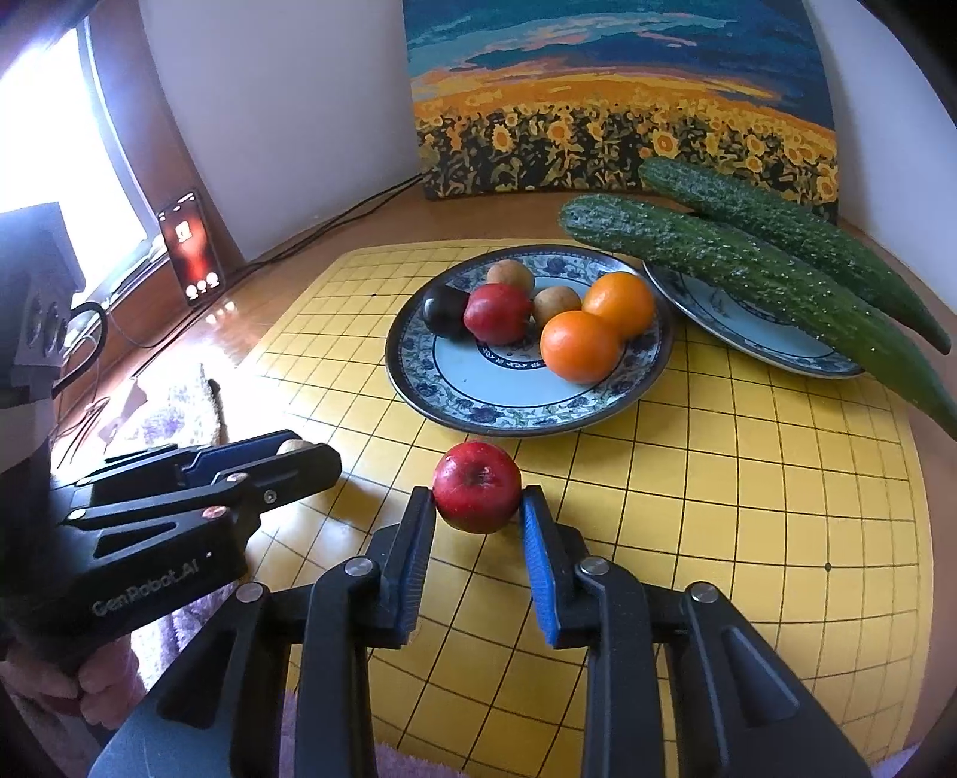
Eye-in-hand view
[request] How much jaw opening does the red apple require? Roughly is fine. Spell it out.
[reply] three centimetres
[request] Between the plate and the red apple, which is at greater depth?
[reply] the plate
